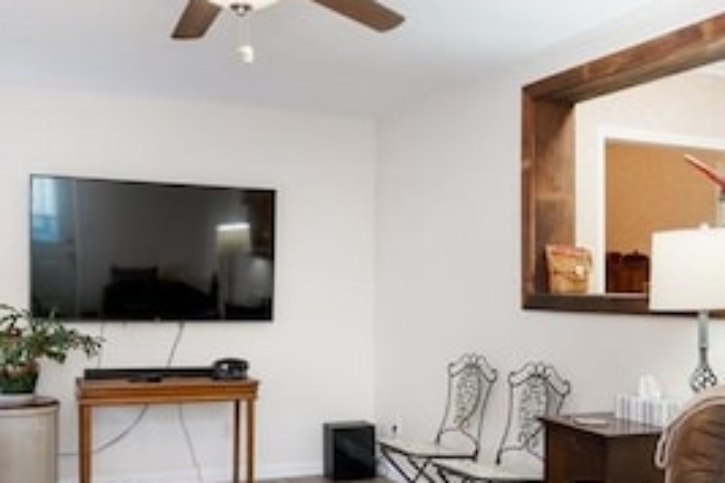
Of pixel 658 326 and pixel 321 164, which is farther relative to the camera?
pixel 321 164

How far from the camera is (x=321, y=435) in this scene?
17.8ft

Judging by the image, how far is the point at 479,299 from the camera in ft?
14.7

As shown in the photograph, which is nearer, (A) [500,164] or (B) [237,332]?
(A) [500,164]

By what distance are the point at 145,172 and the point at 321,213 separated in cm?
123

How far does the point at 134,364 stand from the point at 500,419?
2.27m

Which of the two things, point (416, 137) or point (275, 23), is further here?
point (416, 137)

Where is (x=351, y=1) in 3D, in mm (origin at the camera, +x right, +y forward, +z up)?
(-37, 2519, 756)

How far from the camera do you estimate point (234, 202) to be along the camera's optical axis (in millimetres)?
5116

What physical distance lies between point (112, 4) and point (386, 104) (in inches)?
90.6

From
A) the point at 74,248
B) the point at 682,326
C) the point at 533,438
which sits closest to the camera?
the point at 682,326

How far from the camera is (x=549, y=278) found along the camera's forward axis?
397 centimetres

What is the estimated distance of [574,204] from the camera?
414 centimetres

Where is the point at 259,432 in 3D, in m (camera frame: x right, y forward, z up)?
(-0.69, 5.23, -1.27)

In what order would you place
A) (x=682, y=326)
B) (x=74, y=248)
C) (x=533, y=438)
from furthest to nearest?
(x=74, y=248) > (x=533, y=438) > (x=682, y=326)

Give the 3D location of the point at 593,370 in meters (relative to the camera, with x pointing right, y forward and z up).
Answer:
(1.04, 3.64, -0.59)

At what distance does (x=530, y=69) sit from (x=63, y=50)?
2.36 metres

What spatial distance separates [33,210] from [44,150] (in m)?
0.38

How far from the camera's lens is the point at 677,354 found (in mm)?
3218

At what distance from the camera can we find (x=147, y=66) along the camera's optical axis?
4293 mm

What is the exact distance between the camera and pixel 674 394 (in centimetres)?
322

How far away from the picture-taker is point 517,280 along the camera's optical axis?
13.7ft

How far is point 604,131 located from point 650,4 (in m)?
1.04
